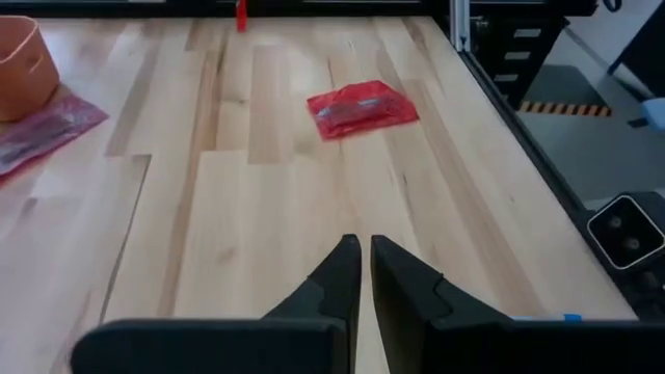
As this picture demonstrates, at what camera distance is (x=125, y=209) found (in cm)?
26.9

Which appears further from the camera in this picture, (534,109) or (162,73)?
(534,109)

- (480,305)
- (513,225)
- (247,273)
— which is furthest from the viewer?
(513,225)

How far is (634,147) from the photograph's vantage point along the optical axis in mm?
1562

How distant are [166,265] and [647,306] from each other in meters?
0.344

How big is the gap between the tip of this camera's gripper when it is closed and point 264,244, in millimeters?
161

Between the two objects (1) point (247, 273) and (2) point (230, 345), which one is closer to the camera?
(2) point (230, 345)

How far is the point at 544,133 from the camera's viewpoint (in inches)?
62.43

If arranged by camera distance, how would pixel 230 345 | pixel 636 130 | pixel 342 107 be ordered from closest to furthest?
pixel 230 345, pixel 342 107, pixel 636 130

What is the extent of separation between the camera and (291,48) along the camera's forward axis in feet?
1.441

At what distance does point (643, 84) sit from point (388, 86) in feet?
7.623

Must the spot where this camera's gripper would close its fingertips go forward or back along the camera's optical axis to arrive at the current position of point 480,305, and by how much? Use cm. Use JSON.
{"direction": "back", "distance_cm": 4.7}

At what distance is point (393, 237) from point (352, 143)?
109mm

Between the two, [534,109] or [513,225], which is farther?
[534,109]

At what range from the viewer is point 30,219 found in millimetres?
258

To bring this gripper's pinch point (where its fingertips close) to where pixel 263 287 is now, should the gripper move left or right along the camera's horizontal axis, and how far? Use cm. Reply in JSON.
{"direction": "left", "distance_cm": 6.0}

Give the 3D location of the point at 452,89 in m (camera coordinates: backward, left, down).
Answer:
(-0.399, -0.139, -0.119)

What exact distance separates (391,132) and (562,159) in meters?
1.478

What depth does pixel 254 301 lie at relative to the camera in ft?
0.745

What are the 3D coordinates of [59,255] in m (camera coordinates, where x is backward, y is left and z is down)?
(-0.241, 0.199, 0.047)

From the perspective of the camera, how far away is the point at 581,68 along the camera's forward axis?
6.593 feet

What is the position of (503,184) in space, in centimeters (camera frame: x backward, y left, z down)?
(-30.6, -15.3, -0.5)

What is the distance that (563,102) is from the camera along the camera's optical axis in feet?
5.775

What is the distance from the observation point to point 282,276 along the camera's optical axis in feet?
0.786

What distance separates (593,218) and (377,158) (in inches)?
7.09

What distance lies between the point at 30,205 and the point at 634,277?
463 millimetres

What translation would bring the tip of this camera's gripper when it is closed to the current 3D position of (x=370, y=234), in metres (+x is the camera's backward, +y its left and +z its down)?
(-0.156, -0.017, 0.016)
